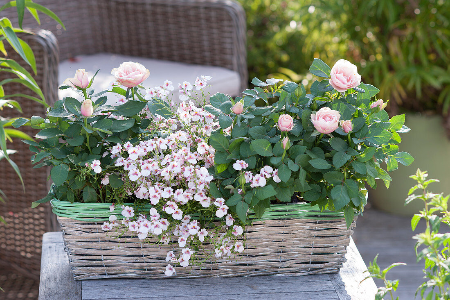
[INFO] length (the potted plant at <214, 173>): 0.54m.
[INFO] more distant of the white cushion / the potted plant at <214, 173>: The white cushion.
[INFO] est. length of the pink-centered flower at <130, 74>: 0.05m.
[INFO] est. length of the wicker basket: 0.41m.
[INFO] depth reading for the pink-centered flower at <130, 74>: 0.96m.
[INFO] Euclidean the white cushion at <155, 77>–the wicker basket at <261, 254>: 0.78m.
